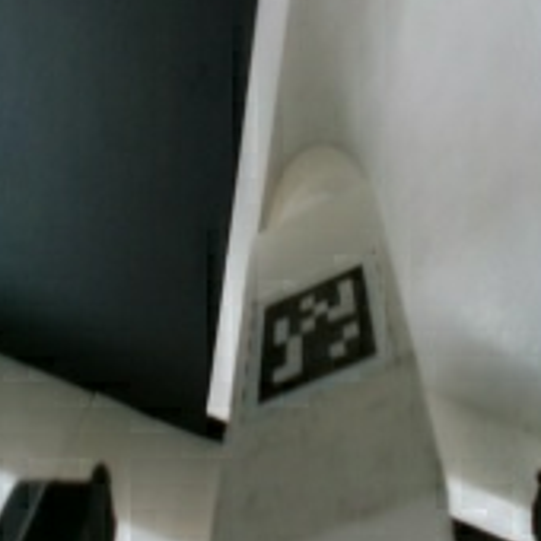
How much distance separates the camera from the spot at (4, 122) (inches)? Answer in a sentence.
Looking through the camera, the spot at (4, 122) is about 5.8 in away.
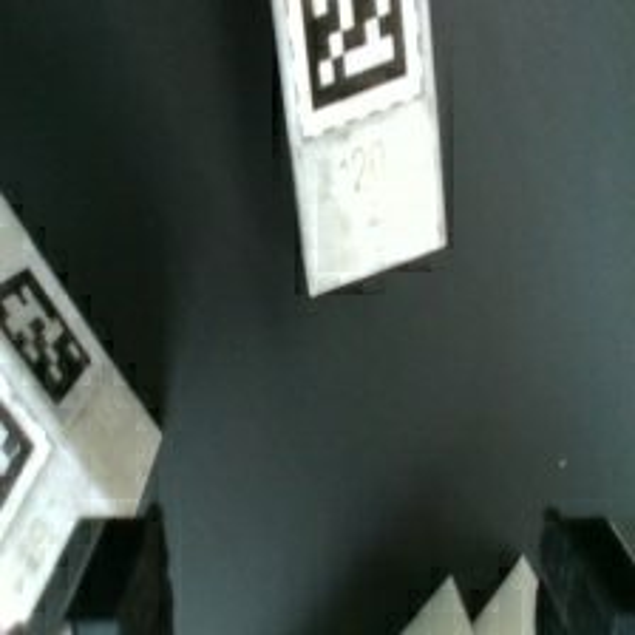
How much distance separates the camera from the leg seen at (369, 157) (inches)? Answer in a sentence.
Looking through the camera, the leg seen at (369, 157) is about 3.6 in away.
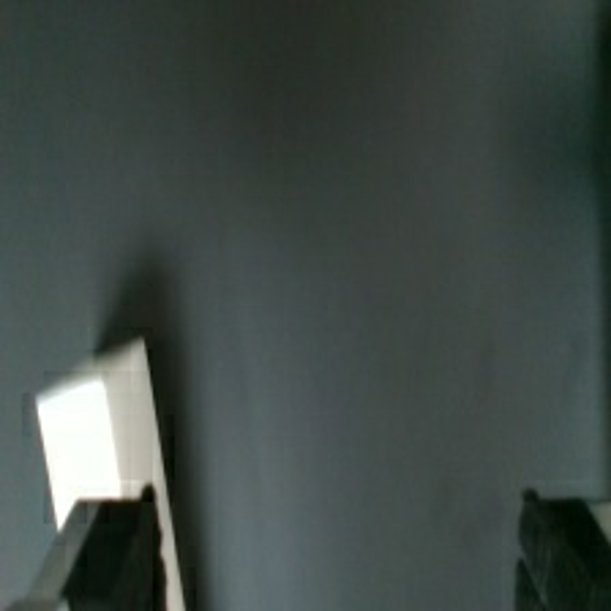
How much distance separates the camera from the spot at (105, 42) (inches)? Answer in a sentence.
Looking through the camera, the spot at (105, 42) is about 6.2 in away.
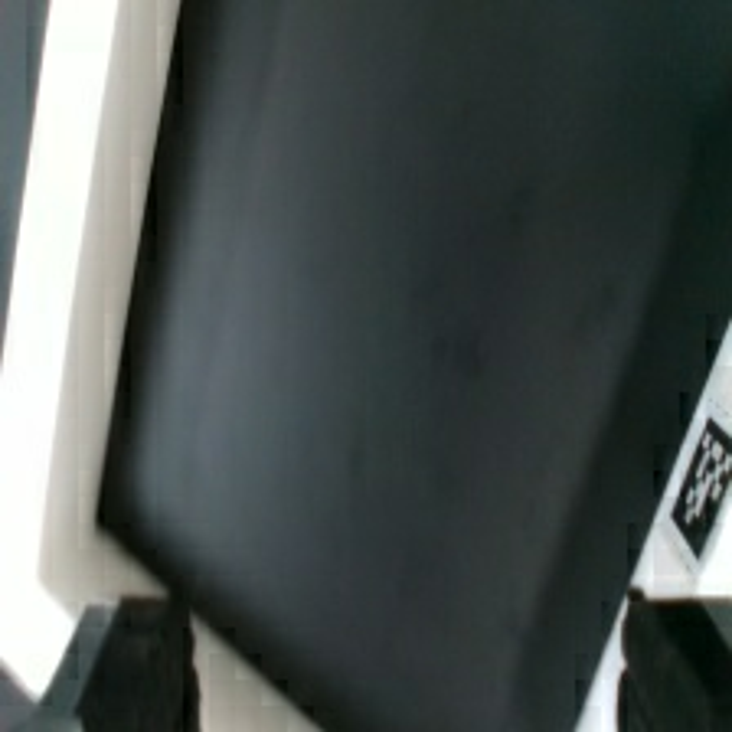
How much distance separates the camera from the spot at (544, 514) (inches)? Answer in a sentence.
Looking through the camera, the spot at (544, 514) is about 6.7 in away.
